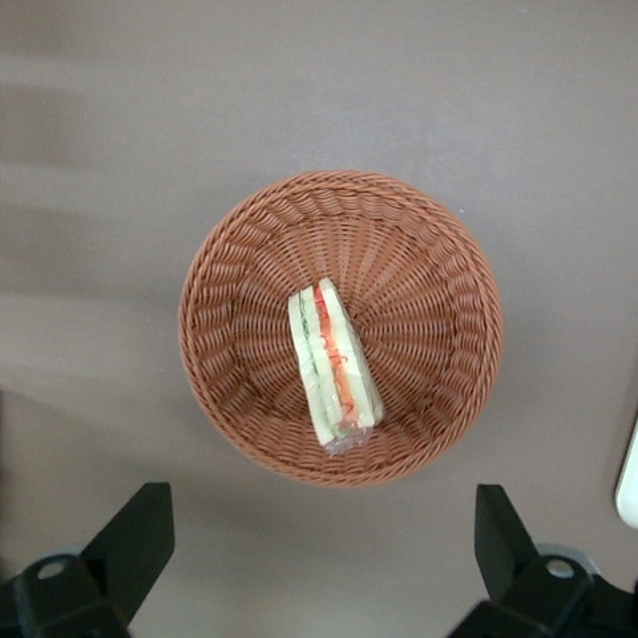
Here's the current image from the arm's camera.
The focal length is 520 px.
[request] How far forward is the basket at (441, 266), measured from the fingertips along where the gripper points? Answer in millimetres. Format: JSON
[reply] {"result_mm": 337}
[request] In this wrist-cam shot, is the basket on the left or the right side of the fingers? Format: JSON
[reply] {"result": "right"}
[request] Operator here: in the gripper camera, should I jog up or down to aim at the basket? Format: JSON
[reply] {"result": "up"}
